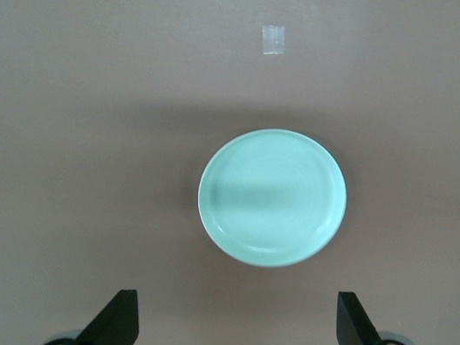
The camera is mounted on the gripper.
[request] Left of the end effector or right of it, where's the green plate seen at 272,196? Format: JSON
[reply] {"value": "right"}
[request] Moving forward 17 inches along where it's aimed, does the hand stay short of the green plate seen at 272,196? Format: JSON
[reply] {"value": false}
